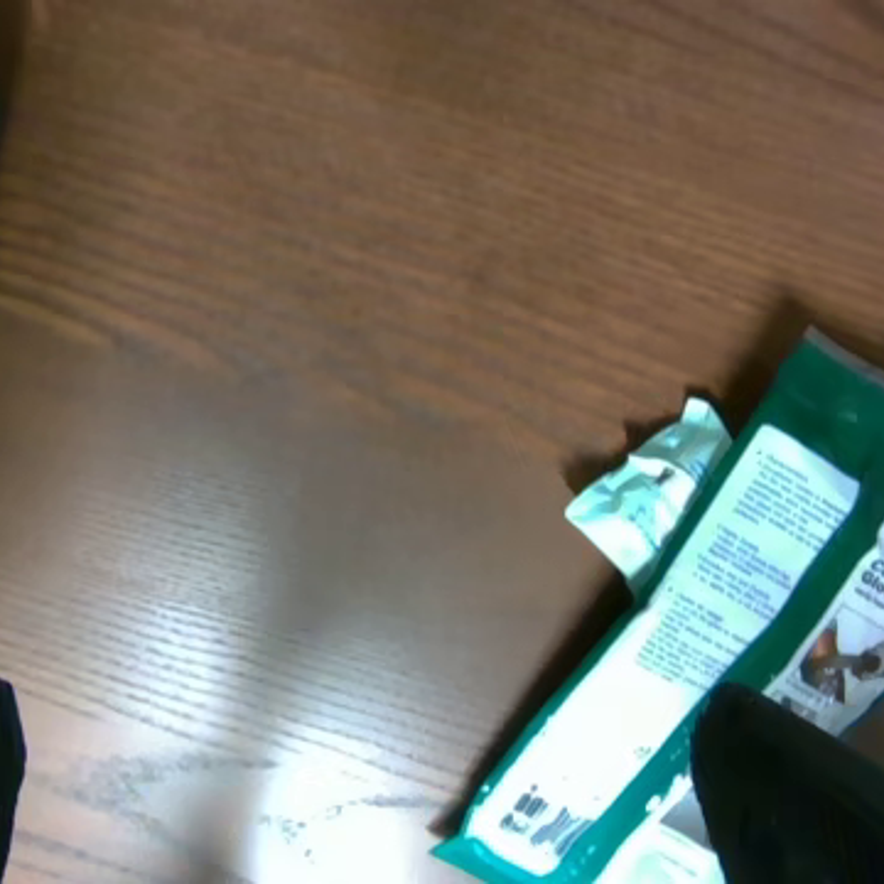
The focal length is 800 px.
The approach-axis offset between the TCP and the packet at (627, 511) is 23.9 centimeters.
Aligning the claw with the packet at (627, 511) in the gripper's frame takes 12.5 centimeters to the right and 11.4 centimeters down.
